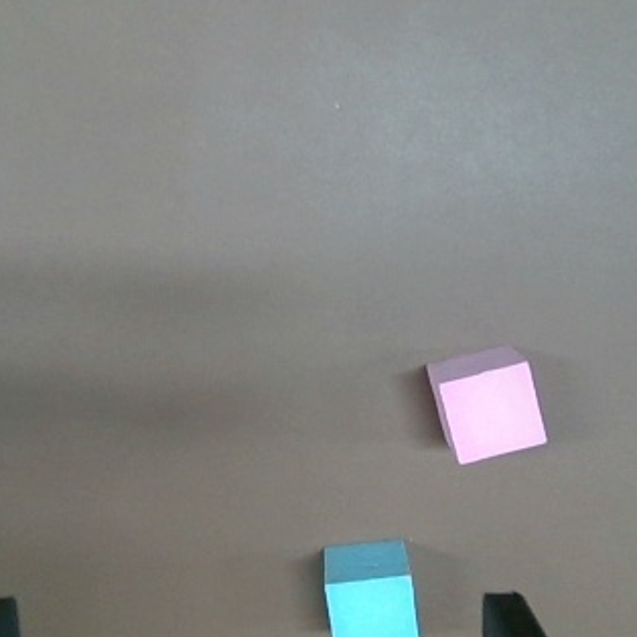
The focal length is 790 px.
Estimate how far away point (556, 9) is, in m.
0.54
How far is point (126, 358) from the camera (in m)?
0.58
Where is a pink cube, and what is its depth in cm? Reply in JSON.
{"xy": [487, 398], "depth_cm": 52.7}
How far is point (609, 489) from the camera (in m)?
0.60
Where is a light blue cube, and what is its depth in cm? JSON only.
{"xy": [366, 575], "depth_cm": 56.3}
